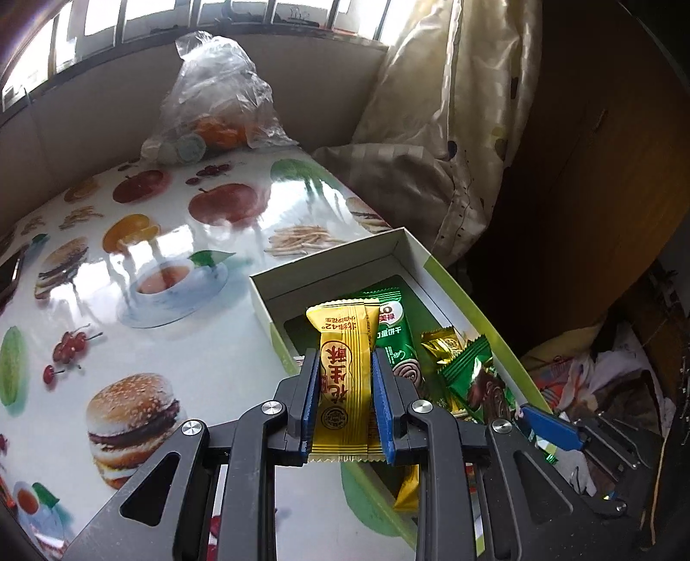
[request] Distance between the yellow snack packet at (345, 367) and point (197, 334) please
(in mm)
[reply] Roughly 126 mm in a straight line.
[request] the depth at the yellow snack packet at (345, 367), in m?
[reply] The depth is 0.110 m.
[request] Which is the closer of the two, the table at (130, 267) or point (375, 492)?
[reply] The closer one is point (375, 492).
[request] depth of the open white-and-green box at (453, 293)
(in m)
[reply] Depth: 0.212 m.
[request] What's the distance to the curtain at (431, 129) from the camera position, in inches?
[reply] I'd say 19.7 in.
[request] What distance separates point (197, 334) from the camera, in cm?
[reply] The depth is 17.4 cm.
